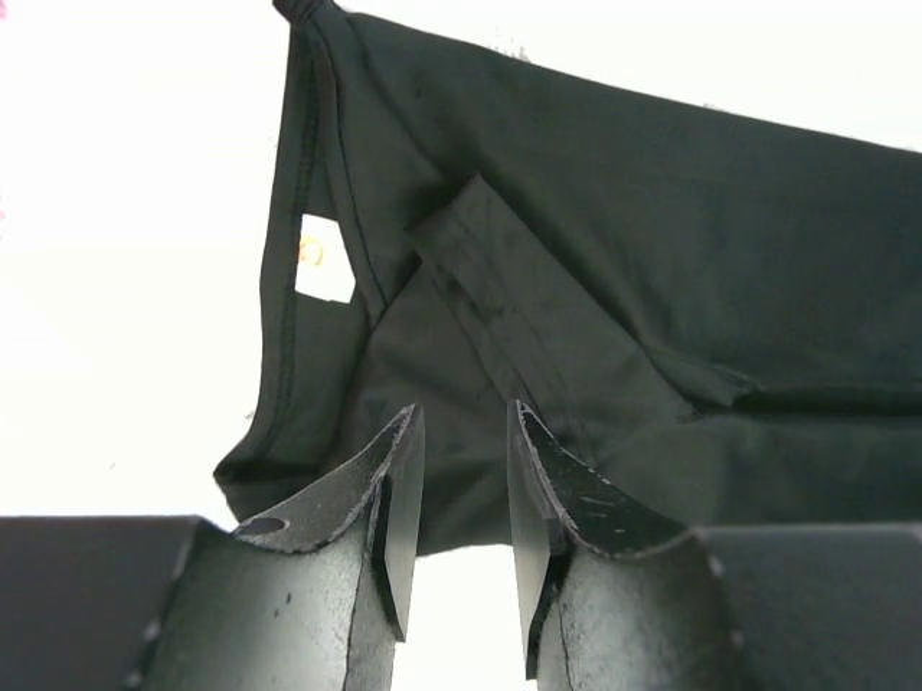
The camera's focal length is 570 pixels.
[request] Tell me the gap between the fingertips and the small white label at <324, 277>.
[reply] 10.9 centimeters.
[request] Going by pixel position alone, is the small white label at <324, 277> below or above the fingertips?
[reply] Above.
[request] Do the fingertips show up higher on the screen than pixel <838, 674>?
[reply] Yes.
